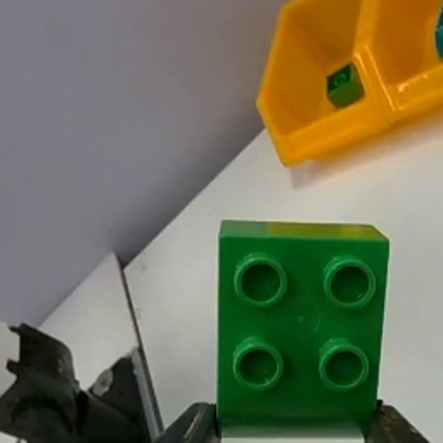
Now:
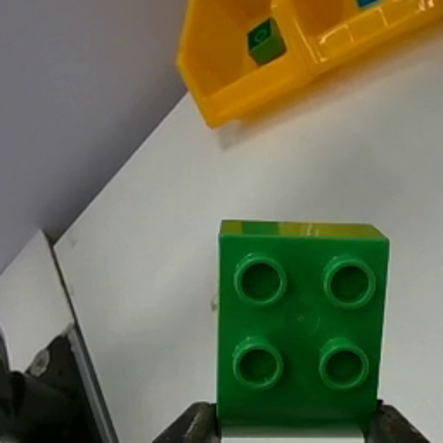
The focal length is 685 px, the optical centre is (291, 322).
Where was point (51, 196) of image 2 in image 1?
[125, 221]
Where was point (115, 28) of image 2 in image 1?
[199, 65]
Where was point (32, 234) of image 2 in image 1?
[103, 257]
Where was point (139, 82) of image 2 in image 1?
[218, 117]
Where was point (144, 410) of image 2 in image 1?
hidden
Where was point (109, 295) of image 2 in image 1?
[174, 321]
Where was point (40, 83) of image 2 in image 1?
[125, 114]
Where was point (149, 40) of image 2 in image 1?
[231, 78]
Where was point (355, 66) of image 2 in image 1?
[432, 115]
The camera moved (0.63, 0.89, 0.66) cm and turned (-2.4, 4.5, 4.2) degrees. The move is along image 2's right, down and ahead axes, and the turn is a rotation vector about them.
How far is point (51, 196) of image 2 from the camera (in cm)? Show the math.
In image 1: (125, 221)
Lens distortion: small
With the camera's turn undone = (125, 221) rotated by (2.4, -4.5, -4.2) degrees = (57, 204)
Parallax in y = 204 - 196 = 8 px, too small to triangulate
Depth ≈ 80.4 cm
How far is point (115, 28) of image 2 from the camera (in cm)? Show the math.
In image 1: (199, 65)
Lens distortion: small
With the camera's turn undone = (199, 65) rotated by (2.4, -4.5, -4.2) degrees = (121, 37)
Parallax in y = 37 - 28 = 9 px, too small to triangulate
Depth ≈ 71.7 cm
